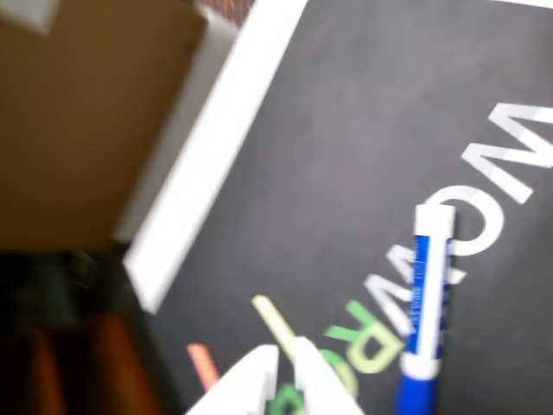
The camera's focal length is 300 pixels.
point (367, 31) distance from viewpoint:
8.5 inches.
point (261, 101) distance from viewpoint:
11.0 inches.
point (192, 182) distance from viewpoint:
13.3 inches.
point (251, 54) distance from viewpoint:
11.6 inches.
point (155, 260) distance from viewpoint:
14.5 inches.
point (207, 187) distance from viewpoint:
12.6 inches.
